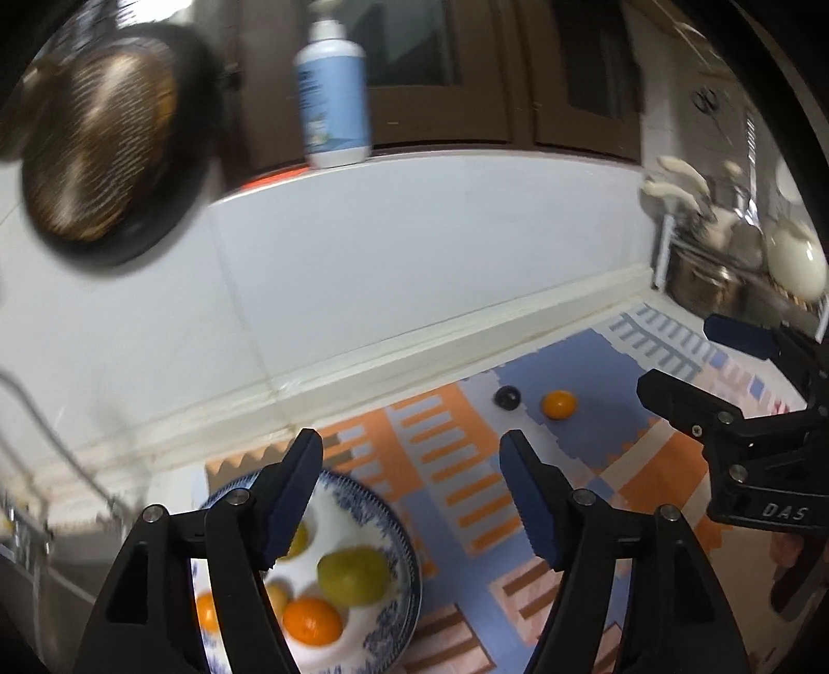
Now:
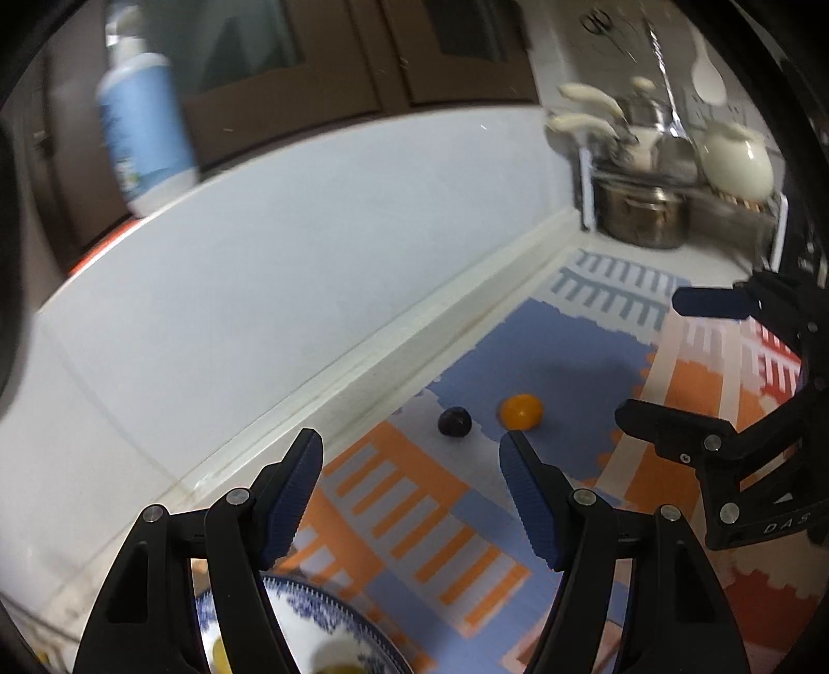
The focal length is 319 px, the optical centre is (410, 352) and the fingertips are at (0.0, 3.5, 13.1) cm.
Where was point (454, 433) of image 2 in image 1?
[505, 405]
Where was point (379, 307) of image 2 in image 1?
[475, 295]
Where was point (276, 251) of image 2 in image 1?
[413, 228]
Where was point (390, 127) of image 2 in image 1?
[515, 158]
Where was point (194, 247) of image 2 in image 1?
[355, 204]
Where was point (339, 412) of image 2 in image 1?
[421, 365]
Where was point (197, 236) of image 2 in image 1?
[360, 197]
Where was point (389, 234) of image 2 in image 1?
[497, 243]
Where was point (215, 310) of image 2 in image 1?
[356, 256]
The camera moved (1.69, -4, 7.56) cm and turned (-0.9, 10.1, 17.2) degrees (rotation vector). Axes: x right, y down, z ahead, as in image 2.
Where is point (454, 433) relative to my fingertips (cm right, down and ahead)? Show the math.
In image 1: (505, 405)
Lens distortion: small
Corrected for the turn = (505, 405) rotated by (0.9, -10.1, -17.2) degrees = (457, 377)
Parallax in y = 377 - 433 = -56 px
Pixels from centre = 377 - 352 = 25 px
Depth = (focal length * move down - pixels from centre * move ahead) / parallax = (319 * (-4) - 25 * 7.56) / (-56) = (-1276 - 189) / (-56) = -1465 / (-56) = 26.2 cm
Right of the camera ~ 3.7 cm
Down from the camera ~ 6.9 cm
From the fingertips = (right, down, depth) - fingertips = (3.7, 6.9, 26.2) - (0.0, 3.5, 13.1) = (3.7, 3.4, 13.1) cm
Is that point where the fingertips would close? no
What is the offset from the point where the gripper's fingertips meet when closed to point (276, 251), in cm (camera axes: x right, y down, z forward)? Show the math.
In image 1: (413, 228)
Lens distortion: too large to triangulate
Depth by eye ~ 21.3 cm
Right of the camera ~ -9.9 cm
Down from the camera ~ -7.5 cm
From the fingertips = (right, down, depth) - fingertips = (-9.9, -7.5, 21.3) - (0.0, 3.5, 13.1) = (-9.9, -11.0, 8.2) cm
Is that point where the fingertips would close? no
